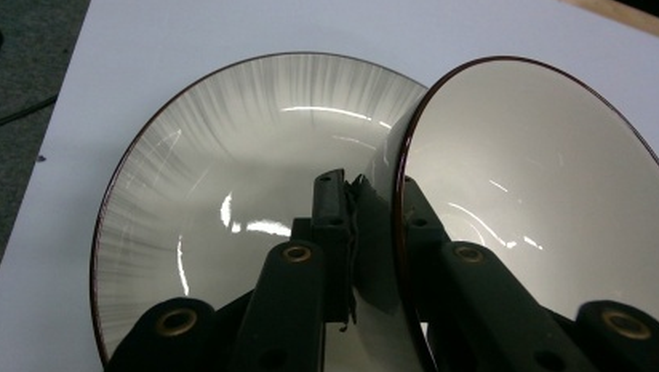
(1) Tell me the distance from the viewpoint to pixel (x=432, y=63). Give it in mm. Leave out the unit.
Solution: 244
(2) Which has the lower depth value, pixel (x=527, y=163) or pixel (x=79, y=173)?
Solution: pixel (x=79, y=173)
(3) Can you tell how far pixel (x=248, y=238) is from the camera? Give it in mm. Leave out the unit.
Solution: 143
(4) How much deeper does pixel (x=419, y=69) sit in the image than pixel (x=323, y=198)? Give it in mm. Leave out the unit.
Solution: 140
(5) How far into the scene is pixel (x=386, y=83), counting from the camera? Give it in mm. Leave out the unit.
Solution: 175
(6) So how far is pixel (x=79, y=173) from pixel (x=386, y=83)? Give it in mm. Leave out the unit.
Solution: 141
